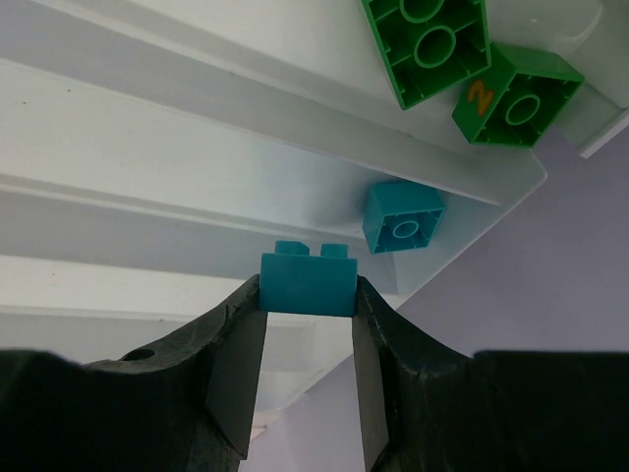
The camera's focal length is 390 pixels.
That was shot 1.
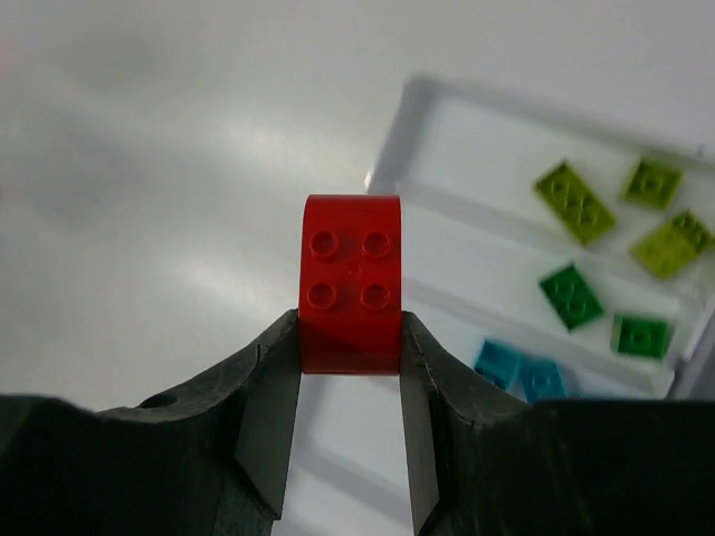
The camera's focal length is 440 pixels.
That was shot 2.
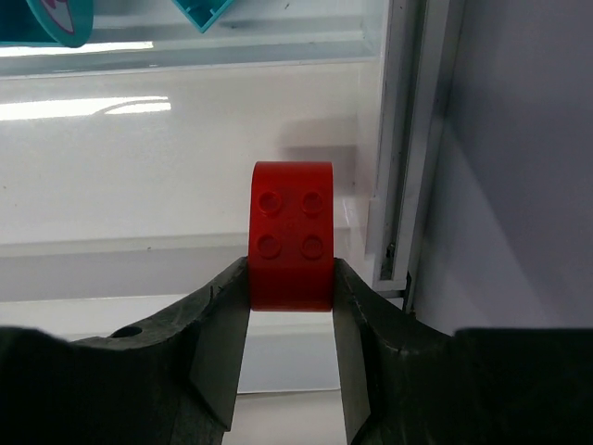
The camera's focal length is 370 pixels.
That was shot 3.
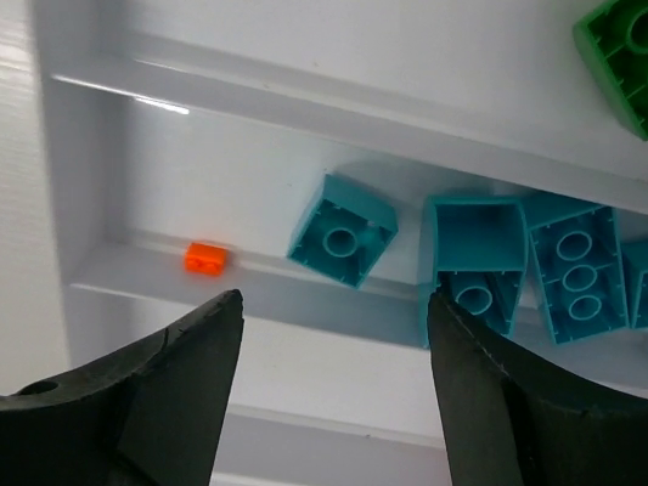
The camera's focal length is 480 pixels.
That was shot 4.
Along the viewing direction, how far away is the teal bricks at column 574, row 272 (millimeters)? Approximately 184 mm
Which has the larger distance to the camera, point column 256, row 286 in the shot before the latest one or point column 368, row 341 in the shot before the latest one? Point column 256, row 286 in the shot before the latest one
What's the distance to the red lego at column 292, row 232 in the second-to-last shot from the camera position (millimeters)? Approximately 138 mm
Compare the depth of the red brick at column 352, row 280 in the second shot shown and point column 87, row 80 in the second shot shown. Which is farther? Point column 87, row 80 in the second shot shown
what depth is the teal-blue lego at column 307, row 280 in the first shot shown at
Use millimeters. Approximately 124 mm
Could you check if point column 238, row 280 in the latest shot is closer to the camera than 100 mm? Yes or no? No
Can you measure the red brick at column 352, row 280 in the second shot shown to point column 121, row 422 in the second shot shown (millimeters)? Approximately 96 mm
